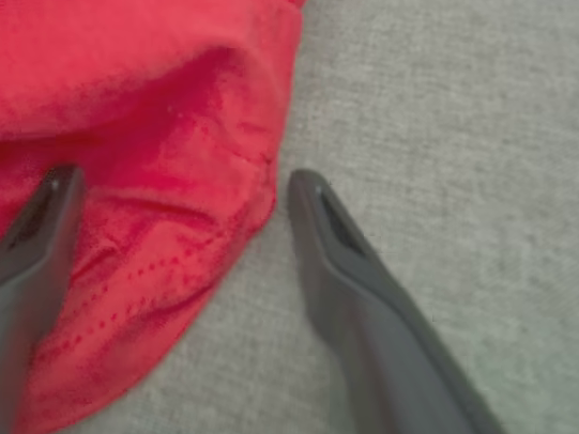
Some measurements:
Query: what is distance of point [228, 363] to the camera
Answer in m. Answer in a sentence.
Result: Seen from the camera, point [228, 363] lies at a depth of 0.084m.
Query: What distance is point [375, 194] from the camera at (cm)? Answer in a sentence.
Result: From where the picture was taken, point [375, 194] is about 10.5cm away.
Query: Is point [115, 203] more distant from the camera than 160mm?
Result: Nope
